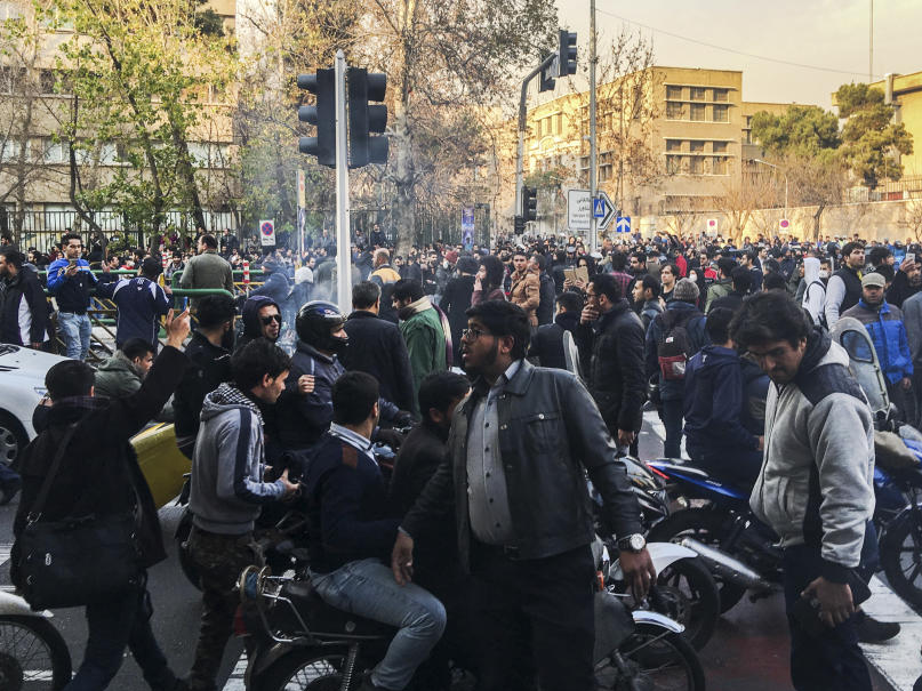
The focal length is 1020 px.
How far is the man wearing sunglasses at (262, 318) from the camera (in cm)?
637.5
